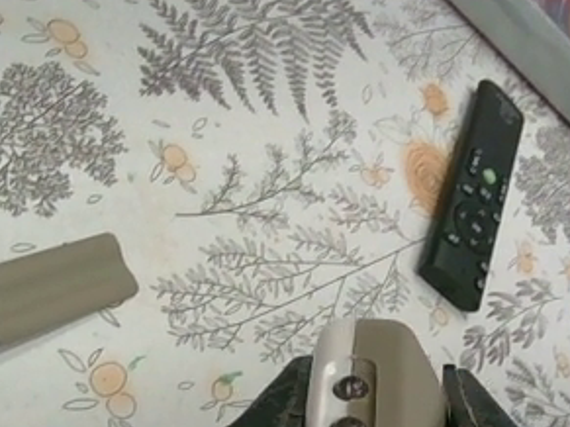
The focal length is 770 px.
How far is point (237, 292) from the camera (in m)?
0.301
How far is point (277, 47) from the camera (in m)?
0.360
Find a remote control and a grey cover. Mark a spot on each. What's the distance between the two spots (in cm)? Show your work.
Remote control: at (473, 196), depth ~ 40.6 cm
Grey cover: at (47, 288), depth ~ 24.3 cm
Gap across the image ~ 16.0 cm
Depth gap = 40.6 - 24.3 = 16.3 cm
Straight-line distance = sqrt(gap across the image**2 + depth gap**2) = sqrt(16.0**2 + 16.3**2) = 22.8 cm
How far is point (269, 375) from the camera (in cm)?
29.9
